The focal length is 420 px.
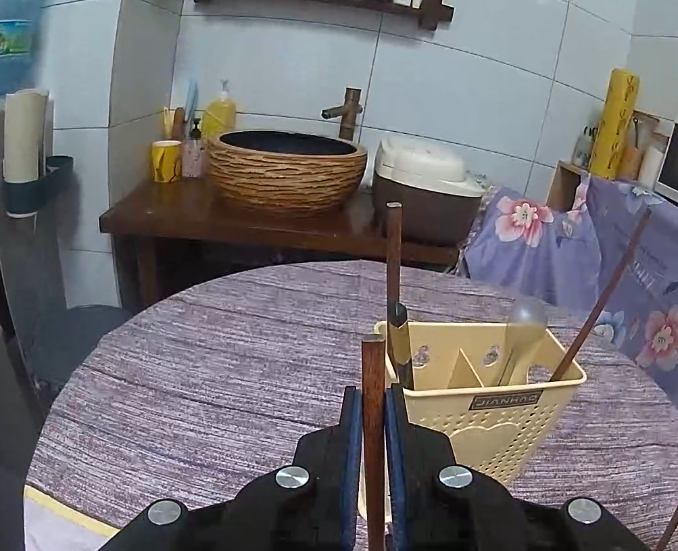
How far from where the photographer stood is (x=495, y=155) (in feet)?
4.122

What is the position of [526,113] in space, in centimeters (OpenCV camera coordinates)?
(60.2, -53.9, 119.1)

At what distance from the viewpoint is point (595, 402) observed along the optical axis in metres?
0.444

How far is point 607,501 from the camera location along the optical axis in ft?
1.001

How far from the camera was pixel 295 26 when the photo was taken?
104.7 centimetres

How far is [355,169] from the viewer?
902mm

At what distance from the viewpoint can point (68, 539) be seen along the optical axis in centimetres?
22.1

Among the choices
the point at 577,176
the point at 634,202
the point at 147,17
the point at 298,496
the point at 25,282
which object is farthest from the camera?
the point at 577,176

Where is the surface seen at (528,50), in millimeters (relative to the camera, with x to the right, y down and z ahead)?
(592, -735, 1093)

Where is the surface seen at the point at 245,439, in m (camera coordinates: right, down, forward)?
(-0.088, 0.150, 0.355)

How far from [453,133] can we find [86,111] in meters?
1.037

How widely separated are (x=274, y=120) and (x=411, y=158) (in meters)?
0.564

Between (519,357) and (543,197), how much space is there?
48.36 inches

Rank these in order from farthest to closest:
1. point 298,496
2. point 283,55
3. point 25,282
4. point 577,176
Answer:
point 577,176 > point 283,55 > point 25,282 > point 298,496

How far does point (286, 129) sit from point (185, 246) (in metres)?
0.461

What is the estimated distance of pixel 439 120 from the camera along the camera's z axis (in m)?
1.200

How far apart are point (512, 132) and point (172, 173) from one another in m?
1.051

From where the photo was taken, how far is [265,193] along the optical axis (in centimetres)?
84.3

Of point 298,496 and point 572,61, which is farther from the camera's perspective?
point 572,61

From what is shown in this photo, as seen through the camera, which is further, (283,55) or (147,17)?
(283,55)

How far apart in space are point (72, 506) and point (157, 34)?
1064 millimetres

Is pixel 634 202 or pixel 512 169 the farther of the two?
pixel 512 169

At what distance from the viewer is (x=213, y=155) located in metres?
0.864
